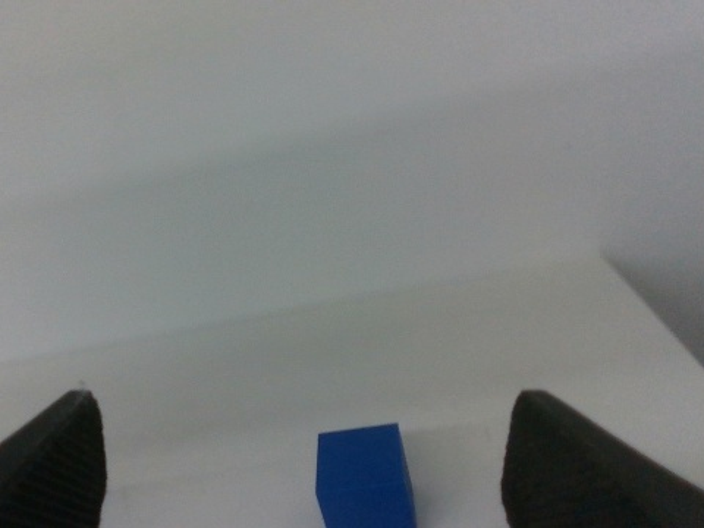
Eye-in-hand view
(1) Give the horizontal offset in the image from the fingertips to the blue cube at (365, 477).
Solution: The lateral shift required before the jaws line up with the blue cube at (365, 477) is 1.7 in to the right.
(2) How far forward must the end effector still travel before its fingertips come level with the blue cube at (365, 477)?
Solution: Only counting the approach direction, the blue cube at (365, 477) is forward of the fingertip plane by 7.7 in.
